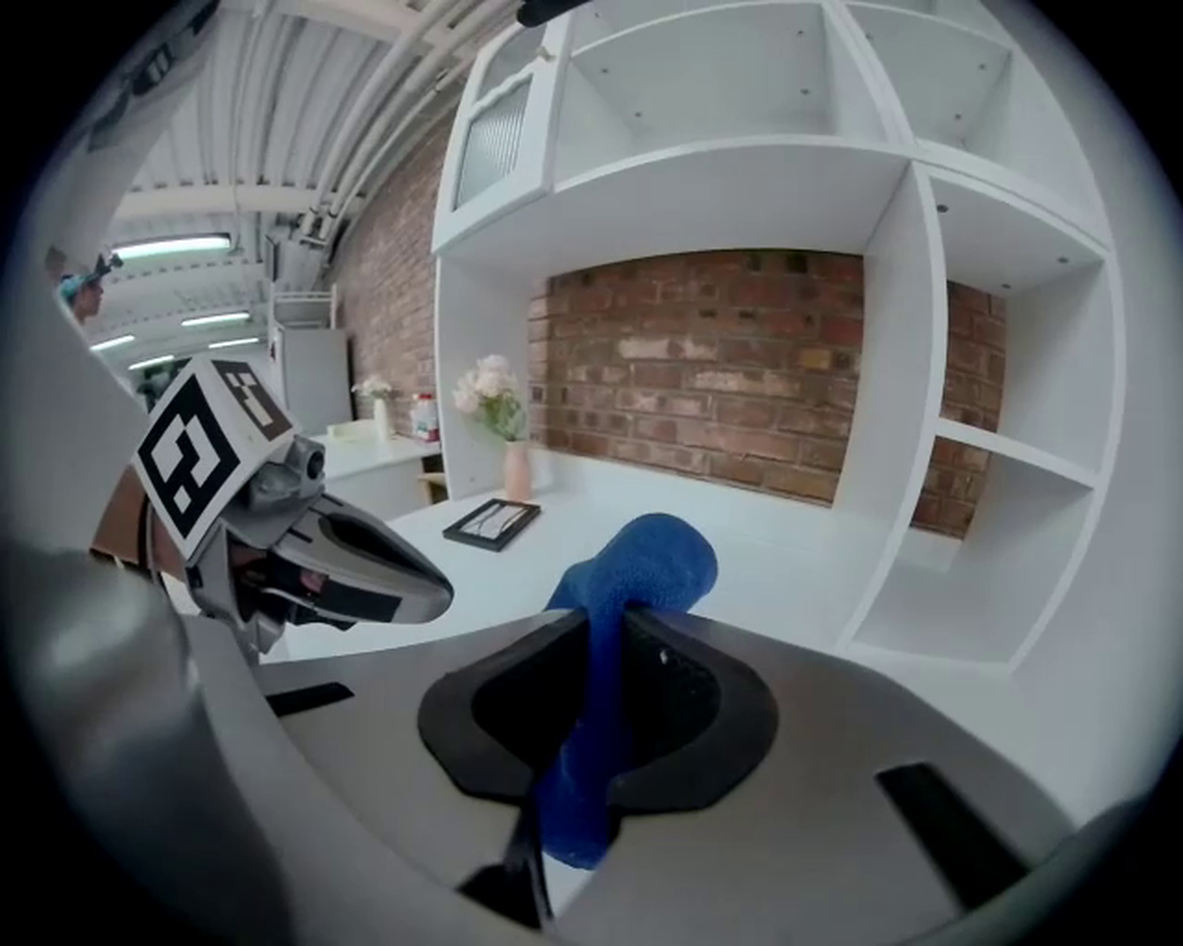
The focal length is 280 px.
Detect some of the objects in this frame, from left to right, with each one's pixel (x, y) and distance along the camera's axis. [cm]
1. white flower bouquet: [374, 387], 119.1 cm
2. white flower bouquet: [487, 394], 44.5 cm
3. pink vase: [516, 460], 55.3 cm

